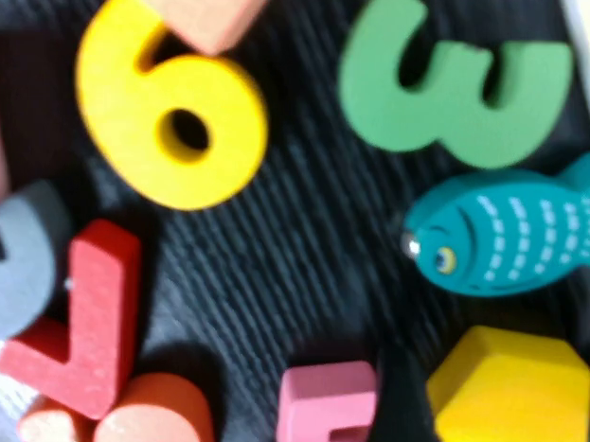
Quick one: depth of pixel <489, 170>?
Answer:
Approx. 10.4 cm.
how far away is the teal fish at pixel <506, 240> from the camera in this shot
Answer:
Approx. 10.0 cm.
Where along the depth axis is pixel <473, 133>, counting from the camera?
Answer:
Approx. 9.4 cm.
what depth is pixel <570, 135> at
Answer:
Approx. 10.4 cm.
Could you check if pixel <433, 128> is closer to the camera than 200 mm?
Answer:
Yep.
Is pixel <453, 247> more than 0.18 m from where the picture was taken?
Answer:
Nope.
